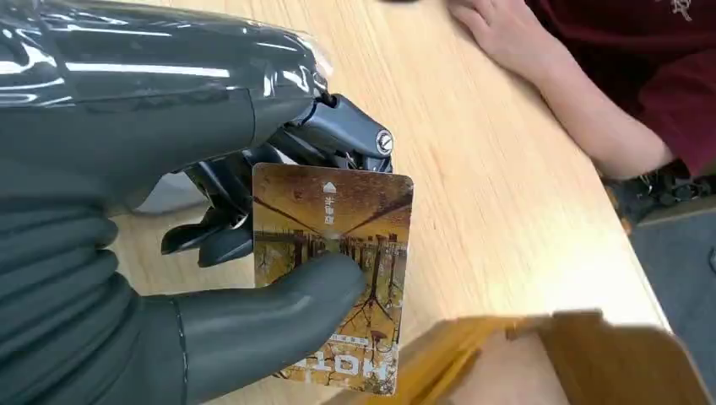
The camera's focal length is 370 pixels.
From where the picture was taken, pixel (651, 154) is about 52.7 centimetres away.
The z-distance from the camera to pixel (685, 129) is 51.1 centimetres.
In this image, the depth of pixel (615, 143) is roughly 52.5 centimetres.
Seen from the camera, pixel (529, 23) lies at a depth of 50.6 centimetres.
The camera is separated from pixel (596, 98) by 51.4 centimetres.
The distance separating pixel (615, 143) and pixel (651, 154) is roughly 5.7 centimetres.
